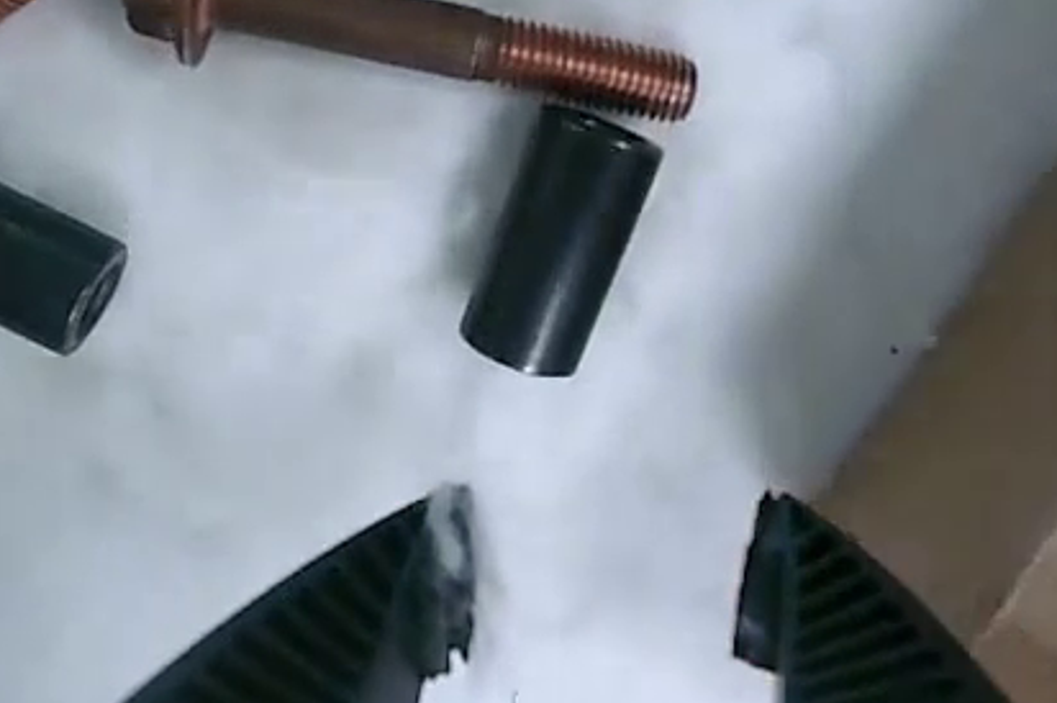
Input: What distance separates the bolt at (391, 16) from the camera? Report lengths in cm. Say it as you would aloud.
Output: fifteen centimetres
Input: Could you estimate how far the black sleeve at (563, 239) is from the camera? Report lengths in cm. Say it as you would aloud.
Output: fifteen centimetres
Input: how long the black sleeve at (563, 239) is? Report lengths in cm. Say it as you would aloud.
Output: three centimetres
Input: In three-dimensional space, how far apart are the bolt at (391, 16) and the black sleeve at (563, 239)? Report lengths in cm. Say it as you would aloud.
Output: four centimetres
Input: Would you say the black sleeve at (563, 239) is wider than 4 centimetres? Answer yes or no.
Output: no
